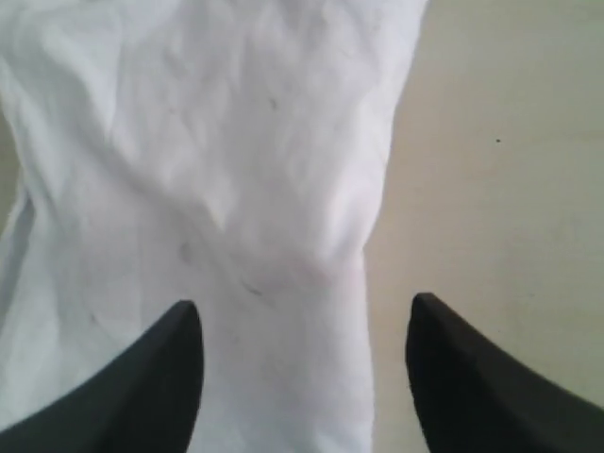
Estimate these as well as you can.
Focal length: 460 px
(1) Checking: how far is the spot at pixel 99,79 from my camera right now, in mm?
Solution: About 212 millimetres from the camera.
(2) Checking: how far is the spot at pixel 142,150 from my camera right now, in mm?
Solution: About 206 millimetres from the camera.
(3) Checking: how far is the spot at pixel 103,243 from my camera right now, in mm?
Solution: About 223 millimetres from the camera.
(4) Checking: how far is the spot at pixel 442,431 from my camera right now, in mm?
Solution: About 82 millimetres from the camera.
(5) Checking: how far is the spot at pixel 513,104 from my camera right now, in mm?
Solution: About 187 millimetres from the camera.
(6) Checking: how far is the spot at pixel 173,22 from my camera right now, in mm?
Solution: About 206 millimetres from the camera.
